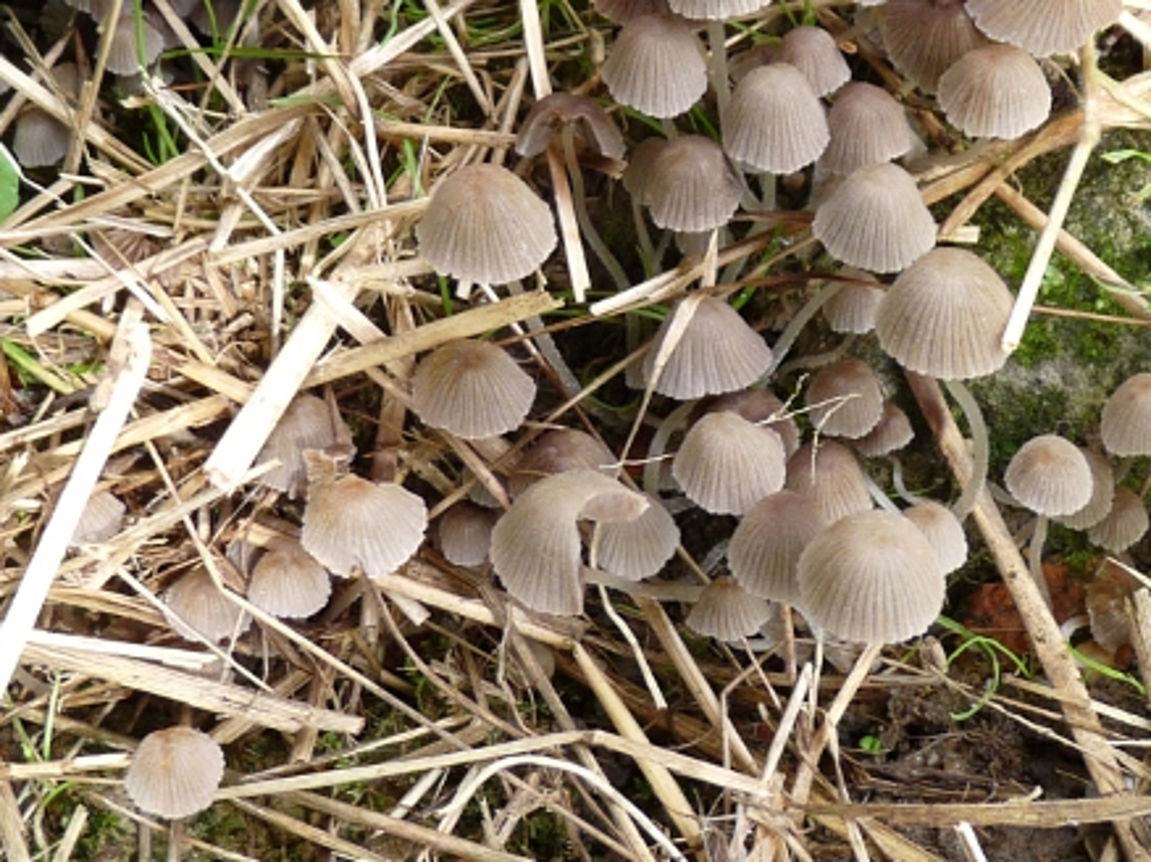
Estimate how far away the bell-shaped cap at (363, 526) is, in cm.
31.5
